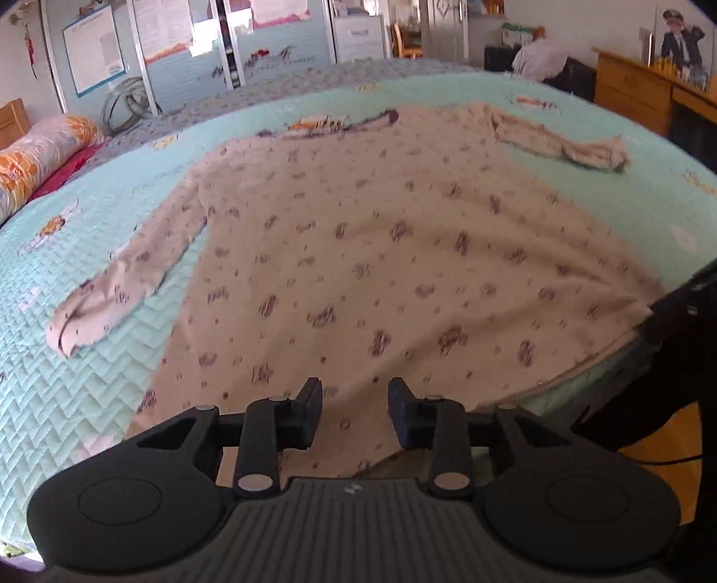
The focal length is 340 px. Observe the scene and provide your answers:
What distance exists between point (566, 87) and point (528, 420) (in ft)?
5.663

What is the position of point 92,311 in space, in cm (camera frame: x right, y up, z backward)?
(-22.5, -0.6, -22.4)

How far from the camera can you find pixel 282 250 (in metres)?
0.262

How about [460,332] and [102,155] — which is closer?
[460,332]

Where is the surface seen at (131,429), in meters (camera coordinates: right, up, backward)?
(-0.129, -0.073, -0.153)

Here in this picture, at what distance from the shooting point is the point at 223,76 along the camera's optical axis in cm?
184.4

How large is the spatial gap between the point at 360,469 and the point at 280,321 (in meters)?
0.106

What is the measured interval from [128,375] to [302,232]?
18.3cm

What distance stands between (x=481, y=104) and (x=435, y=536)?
0.628 m

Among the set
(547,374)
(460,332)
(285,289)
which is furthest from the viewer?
(285,289)

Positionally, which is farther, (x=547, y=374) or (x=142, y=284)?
(x=142, y=284)

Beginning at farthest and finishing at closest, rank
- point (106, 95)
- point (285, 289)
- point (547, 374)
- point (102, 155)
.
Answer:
1. point (106, 95)
2. point (102, 155)
3. point (285, 289)
4. point (547, 374)

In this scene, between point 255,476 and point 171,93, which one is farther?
point 171,93

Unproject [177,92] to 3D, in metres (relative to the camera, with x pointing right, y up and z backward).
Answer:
(-1.259, 1.519, -1.784)

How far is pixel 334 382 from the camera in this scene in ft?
0.578

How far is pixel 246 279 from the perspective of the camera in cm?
24.2

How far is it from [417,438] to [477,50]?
3.026 m

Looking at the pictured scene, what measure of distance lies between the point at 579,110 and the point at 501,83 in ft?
0.994

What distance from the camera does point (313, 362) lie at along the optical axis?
18.6cm

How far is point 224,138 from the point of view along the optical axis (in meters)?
0.596

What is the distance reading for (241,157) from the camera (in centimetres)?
43.8

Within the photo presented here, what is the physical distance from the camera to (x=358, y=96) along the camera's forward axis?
71.9 centimetres

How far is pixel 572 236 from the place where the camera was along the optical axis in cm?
23.5
